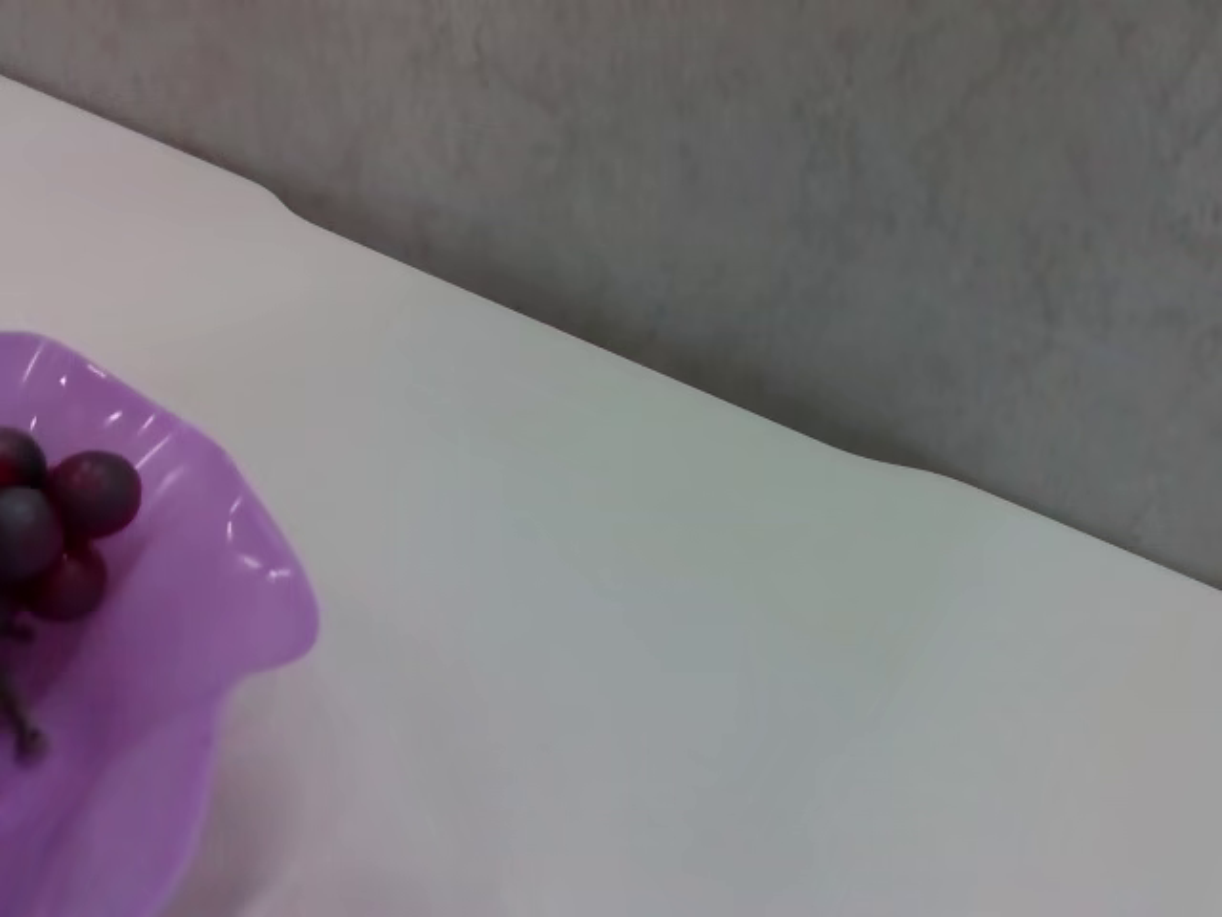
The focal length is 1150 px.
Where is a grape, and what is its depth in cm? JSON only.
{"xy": [90, 486], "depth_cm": 24.4}
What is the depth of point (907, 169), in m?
0.510
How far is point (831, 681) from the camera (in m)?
0.357
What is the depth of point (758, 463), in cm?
50.2
